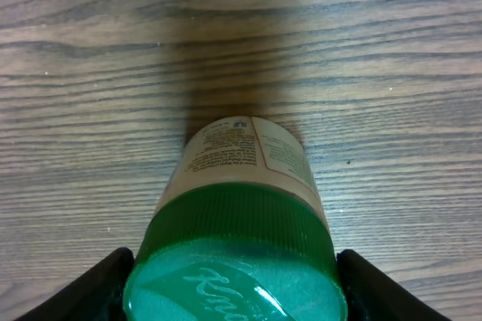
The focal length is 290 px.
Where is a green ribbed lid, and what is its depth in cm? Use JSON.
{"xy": [244, 222], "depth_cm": 7.3}
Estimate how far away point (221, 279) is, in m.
0.07
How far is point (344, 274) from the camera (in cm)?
8.7
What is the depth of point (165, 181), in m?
0.17
